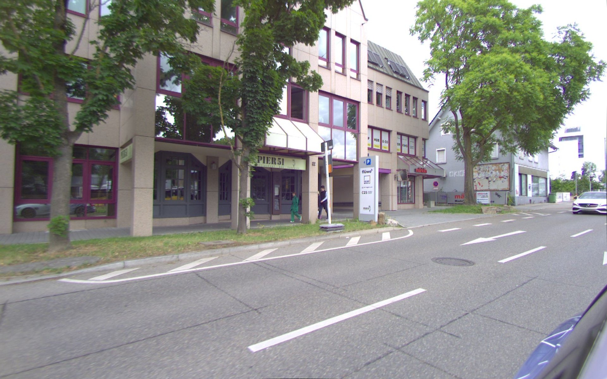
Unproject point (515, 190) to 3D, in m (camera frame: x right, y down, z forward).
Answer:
(19.97, 0.39, 29.00)

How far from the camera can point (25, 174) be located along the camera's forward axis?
1140cm

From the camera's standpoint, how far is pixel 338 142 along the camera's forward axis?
1638 centimetres

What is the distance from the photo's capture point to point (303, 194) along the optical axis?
15.3 meters

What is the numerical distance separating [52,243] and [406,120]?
2441cm

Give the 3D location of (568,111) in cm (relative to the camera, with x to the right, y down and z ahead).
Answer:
(1664, -442, 1942)

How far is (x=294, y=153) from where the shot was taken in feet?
49.9

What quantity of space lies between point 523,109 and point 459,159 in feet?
49.3

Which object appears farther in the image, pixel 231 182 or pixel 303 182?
pixel 303 182

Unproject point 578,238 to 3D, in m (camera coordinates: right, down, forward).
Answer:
(8.42, 1.53, 9.49)

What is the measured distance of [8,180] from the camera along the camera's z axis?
1080 centimetres

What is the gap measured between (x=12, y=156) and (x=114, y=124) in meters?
3.42

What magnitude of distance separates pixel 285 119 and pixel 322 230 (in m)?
6.11

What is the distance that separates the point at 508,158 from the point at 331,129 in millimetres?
22465

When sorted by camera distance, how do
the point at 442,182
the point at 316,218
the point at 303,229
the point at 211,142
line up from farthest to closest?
1. the point at 442,182
2. the point at 316,218
3. the point at 211,142
4. the point at 303,229

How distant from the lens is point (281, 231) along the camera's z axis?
34.3 feet

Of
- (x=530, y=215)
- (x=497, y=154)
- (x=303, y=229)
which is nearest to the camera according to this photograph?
(x=303, y=229)

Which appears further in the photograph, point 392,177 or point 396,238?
point 392,177

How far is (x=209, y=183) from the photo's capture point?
15.3 m

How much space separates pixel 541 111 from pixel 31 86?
25.0m

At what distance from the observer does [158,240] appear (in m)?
8.16

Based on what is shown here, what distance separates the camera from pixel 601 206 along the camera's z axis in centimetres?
1907

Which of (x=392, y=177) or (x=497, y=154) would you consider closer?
(x=392, y=177)
